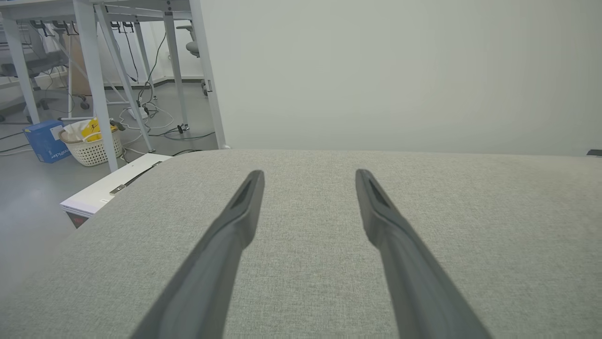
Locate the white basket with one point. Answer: (x=91, y=143)
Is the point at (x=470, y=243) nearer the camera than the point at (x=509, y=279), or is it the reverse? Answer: The closer one is the point at (x=509, y=279).
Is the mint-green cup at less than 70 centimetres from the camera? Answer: I don't see the mint-green cup anywhere in the frame.
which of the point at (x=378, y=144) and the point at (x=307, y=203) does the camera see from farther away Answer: Probably the point at (x=378, y=144).
